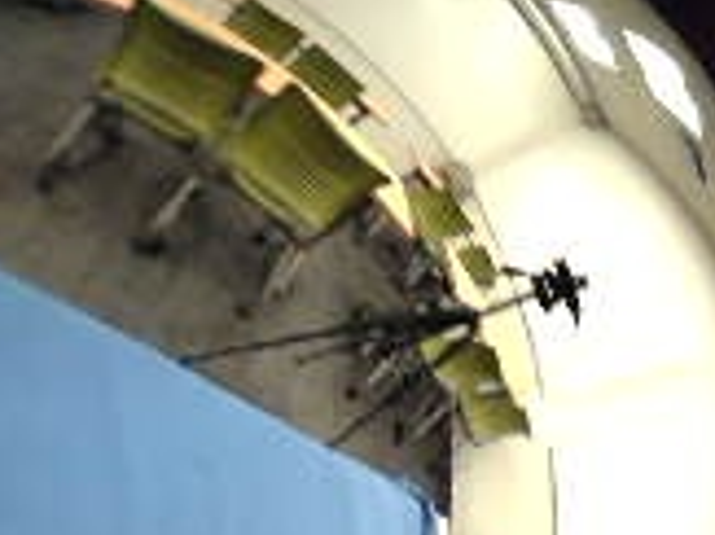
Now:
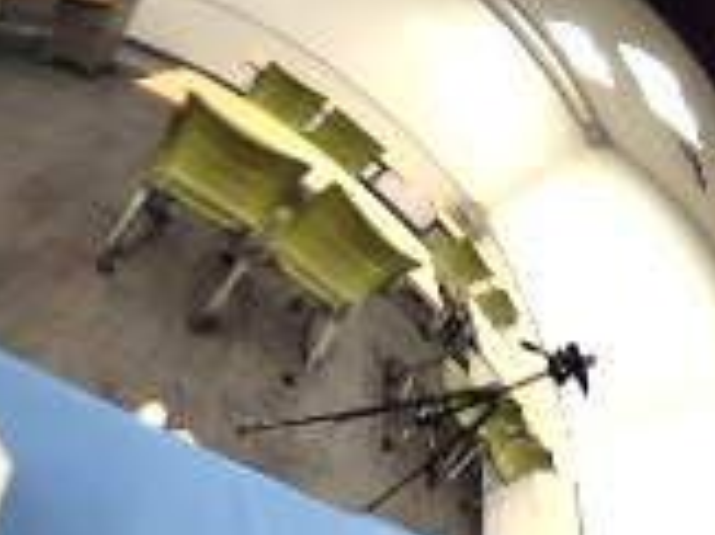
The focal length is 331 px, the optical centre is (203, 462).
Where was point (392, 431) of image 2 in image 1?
[357, 380]
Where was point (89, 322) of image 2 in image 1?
[23, 238]
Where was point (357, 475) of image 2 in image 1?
[317, 419]
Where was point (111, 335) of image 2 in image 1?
[45, 251]
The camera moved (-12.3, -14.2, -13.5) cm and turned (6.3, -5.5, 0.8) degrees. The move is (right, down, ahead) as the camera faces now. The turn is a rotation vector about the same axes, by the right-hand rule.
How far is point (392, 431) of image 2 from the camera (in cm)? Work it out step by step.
In image 1: (357, 380)
Lens distortion: too large to triangulate
Estimated depth ~ 194.3 cm
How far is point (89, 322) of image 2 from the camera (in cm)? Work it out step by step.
In image 1: (23, 238)
Lens distortion: too large to triangulate
Estimated depth ~ 131.9 cm
